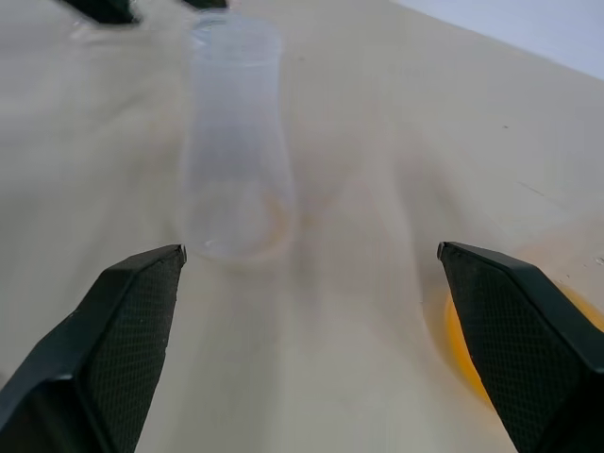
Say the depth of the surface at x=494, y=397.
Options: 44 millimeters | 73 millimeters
73 millimeters
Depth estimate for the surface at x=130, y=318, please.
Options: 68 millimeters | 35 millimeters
68 millimeters
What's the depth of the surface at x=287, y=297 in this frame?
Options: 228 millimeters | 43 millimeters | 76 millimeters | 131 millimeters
228 millimeters
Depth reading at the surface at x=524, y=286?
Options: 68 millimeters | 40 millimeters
68 millimeters
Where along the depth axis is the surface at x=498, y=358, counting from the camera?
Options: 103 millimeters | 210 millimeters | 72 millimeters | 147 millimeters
72 millimeters
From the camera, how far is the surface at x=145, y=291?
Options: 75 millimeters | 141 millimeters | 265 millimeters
75 millimeters
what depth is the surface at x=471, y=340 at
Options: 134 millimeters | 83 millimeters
83 millimeters
